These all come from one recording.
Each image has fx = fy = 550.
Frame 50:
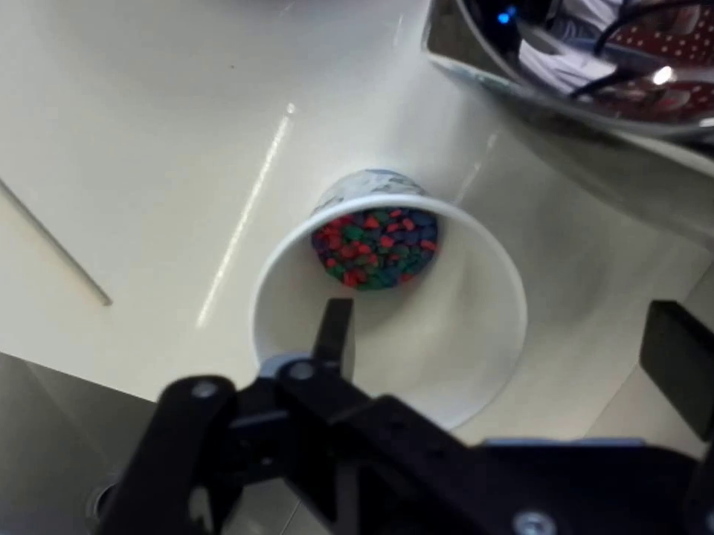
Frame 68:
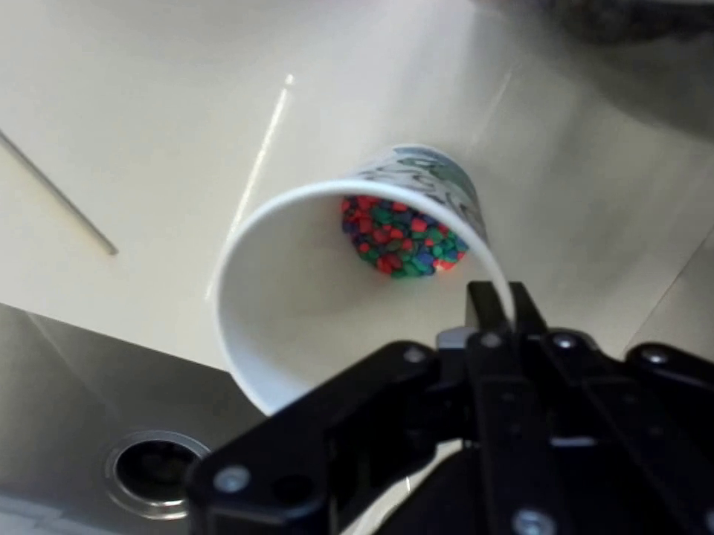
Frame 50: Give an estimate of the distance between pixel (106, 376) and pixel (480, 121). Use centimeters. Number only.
24.4

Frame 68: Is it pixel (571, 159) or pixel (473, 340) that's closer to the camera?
pixel (473, 340)

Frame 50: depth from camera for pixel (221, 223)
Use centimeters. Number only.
28.3

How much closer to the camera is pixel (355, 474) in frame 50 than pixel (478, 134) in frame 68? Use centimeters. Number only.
17.7

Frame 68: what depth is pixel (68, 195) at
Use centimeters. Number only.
27.7

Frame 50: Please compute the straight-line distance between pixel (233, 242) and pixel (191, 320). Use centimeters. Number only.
5.1

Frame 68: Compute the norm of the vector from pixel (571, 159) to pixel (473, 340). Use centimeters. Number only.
18.7

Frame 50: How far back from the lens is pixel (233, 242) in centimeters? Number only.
28.7

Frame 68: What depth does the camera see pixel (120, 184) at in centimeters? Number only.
27.6

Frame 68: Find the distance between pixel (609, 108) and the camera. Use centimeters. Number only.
26.8

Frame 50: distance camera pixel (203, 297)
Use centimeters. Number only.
29.8

